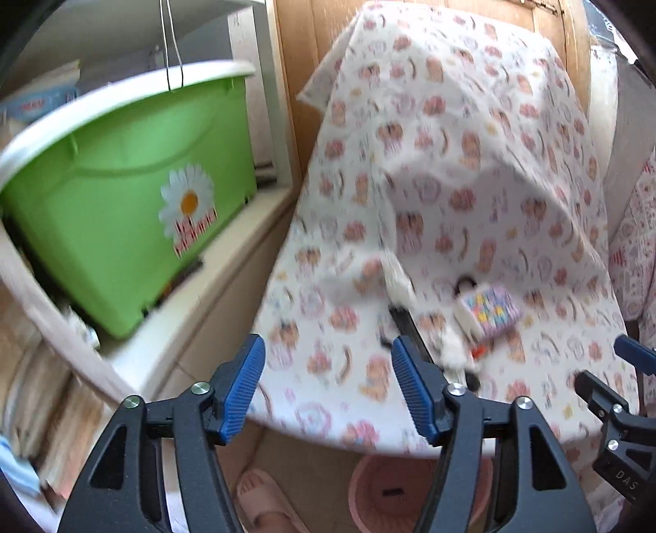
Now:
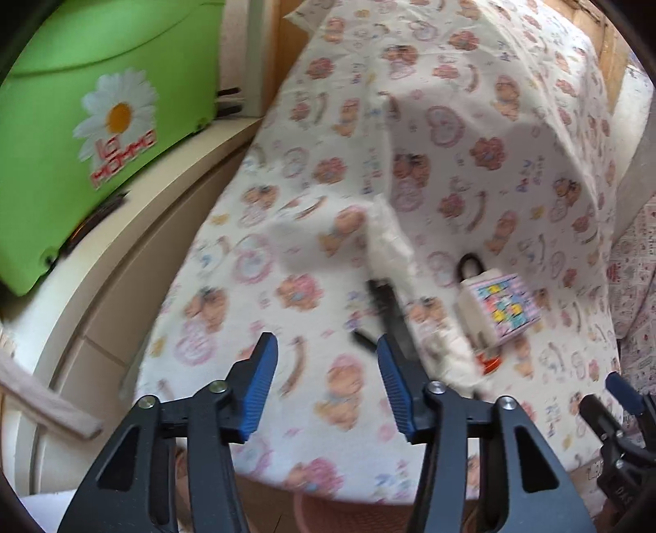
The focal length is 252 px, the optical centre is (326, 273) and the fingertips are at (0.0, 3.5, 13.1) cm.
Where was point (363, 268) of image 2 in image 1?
[386, 298]
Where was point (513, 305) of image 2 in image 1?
[495, 307]
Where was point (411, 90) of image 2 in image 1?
[400, 167]
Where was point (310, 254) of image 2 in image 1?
[349, 293]
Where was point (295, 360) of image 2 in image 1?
[345, 362]
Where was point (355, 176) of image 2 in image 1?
[372, 235]
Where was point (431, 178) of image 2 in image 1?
[425, 228]
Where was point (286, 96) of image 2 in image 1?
[314, 175]
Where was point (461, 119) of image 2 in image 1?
[438, 180]
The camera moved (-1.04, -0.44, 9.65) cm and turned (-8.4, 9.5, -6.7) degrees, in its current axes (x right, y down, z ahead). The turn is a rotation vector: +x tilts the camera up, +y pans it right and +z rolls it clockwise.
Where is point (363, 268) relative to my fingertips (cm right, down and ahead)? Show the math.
Same point in image 1: (386, 298)
Lens distortion: small
Corrected for the turn = (386, 298) rotated by (8.4, -9.5, 6.7) degrees = (342, 265)
Shift in x = 342 - 363 = -21 px
Pixels from centre = 342 - 326 = 16 px
Depth = (focal length * move right - pixels from centre * move ahead) / shift = (252 * (-1.04) - 16 * 9.65) / (-21) = (-262.08 - 154.4) / (-21) = -416.48 / (-21) = 19.8 cm
Right of the camera = (x - centre x) * depth / focal length = (363 - 326) * 19.8 / 252 = 2.9 cm
Down from the camera = (y - centre y) * depth / focal length = (268 - 273) * 19.8 / 252 = -0.4 cm
Offset = (right, down, depth) - fingertips = (2.9, -0.4, 19.8) - (0.0, 3.5, 13.1) = (2.9, -3.9, 6.7) cm
Is that point where the fingertips would close? no
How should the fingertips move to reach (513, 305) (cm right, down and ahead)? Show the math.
Same point in image 1: (495, 307)
Lens distortion: too large to triangulate
Depth by eye ≈ 16.1 cm
Right of the camera ≈ 15.1 cm
Down from the camera ≈ 2.6 cm
Offset = (right, down, depth) - fingertips = (15.1, 2.6, 16.1) - (0.0, 3.5, 13.1) = (15.1, -0.9, 3.0) cm
Is that point where the fingertips would close? no
